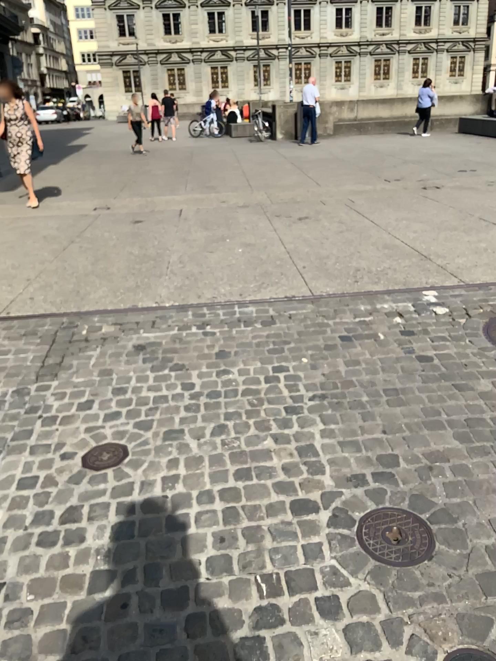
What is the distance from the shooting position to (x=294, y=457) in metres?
2.29

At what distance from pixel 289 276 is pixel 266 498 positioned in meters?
2.56

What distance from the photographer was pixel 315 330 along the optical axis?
11.2 feet

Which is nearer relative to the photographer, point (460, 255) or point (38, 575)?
point (38, 575)

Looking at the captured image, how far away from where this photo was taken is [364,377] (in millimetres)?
2861

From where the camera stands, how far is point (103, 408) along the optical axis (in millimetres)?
2719

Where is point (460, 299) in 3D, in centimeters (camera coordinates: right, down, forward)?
(145, -16, 378)

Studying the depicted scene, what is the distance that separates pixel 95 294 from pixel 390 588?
3.16 meters

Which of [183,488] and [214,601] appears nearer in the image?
[214,601]

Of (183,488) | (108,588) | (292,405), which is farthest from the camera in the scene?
(292,405)

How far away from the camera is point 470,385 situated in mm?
2730

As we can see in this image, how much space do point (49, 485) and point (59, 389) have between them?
752mm

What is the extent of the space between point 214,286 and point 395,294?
1.36 metres

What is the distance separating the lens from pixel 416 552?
1826 mm

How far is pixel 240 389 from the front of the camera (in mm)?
2807

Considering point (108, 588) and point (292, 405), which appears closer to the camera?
point (108, 588)

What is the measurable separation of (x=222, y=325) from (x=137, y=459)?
1.36 m

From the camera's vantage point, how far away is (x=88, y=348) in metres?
3.31

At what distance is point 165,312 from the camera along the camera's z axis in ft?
12.4

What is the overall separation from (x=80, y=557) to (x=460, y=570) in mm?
1242

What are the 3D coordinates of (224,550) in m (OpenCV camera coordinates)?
(-0.07, 0.76, 1.87)

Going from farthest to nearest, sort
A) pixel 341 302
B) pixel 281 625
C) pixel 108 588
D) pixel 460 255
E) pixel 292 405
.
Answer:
pixel 460 255 → pixel 341 302 → pixel 292 405 → pixel 108 588 → pixel 281 625

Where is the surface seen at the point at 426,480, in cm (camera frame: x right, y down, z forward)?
(69, 60, 213)
